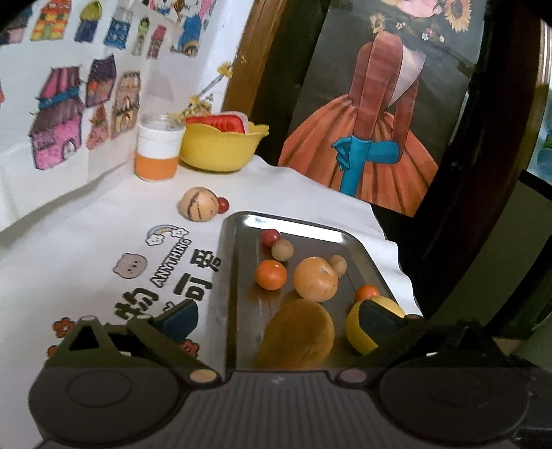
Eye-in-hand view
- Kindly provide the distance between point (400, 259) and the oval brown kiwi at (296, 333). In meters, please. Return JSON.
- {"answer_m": 1.052}
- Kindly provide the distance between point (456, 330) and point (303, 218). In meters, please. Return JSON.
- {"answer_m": 0.371}
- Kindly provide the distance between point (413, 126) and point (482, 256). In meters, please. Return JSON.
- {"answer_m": 0.517}
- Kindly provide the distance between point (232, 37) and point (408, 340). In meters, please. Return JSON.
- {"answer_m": 0.697}
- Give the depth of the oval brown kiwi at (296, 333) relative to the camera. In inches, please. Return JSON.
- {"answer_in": 6.6}
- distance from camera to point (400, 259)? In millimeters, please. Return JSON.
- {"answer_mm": 1068}
